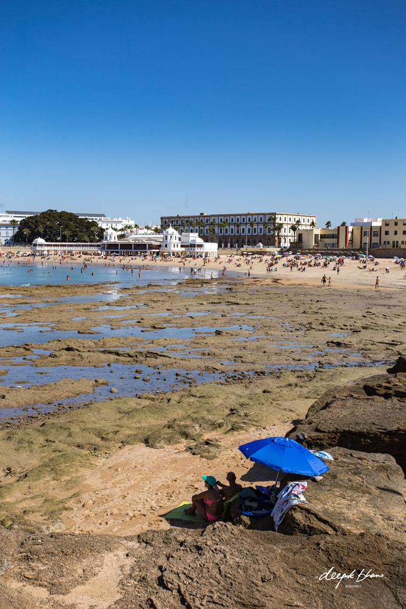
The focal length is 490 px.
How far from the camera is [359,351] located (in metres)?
21.6

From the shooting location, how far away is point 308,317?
103ft

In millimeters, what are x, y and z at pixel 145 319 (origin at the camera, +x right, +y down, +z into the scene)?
(-3615, 961, 30938)

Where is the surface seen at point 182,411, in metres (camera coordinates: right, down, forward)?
(-0.56, 2.99, 13.66)

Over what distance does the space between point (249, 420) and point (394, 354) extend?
10479mm

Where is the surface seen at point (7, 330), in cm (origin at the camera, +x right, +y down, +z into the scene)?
(-1092, 146, 2728)

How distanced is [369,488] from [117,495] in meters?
4.52

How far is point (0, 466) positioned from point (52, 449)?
3.86 feet

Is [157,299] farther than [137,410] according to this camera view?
Yes

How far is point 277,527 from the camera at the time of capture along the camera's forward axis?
671 centimetres

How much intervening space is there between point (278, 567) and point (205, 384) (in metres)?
11.0

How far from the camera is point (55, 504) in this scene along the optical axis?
8.73 meters

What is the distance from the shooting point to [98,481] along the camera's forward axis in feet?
31.8

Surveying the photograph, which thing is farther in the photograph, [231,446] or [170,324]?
[170,324]

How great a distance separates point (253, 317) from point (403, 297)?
19062 mm

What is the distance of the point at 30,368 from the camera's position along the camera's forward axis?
62.6 ft

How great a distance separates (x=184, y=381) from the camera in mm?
17141

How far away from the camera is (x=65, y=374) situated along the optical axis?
18.3 m

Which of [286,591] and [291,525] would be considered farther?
[291,525]

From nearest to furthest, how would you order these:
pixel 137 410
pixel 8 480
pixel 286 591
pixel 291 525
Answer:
pixel 286 591 < pixel 291 525 < pixel 8 480 < pixel 137 410

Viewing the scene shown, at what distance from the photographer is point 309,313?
33.4m

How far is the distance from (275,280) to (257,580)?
5933 cm

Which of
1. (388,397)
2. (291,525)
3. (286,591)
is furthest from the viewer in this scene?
(388,397)
